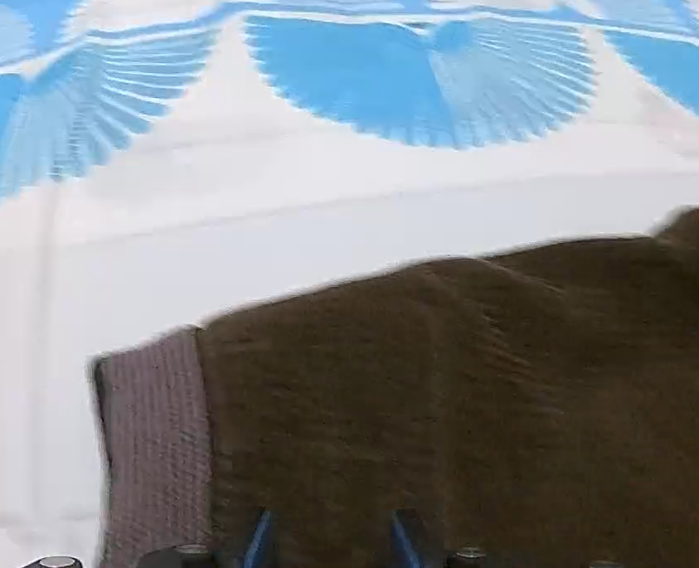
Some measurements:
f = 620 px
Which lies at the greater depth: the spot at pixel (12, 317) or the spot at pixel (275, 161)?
The spot at pixel (275, 161).

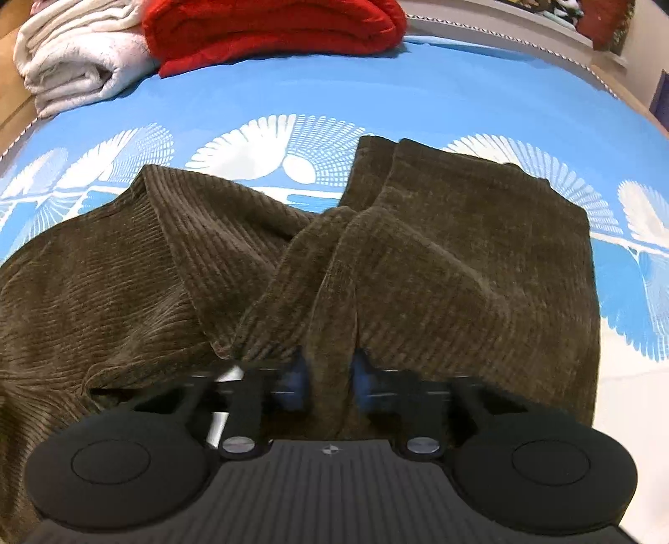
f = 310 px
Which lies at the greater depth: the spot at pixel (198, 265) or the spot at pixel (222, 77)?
The spot at pixel (222, 77).

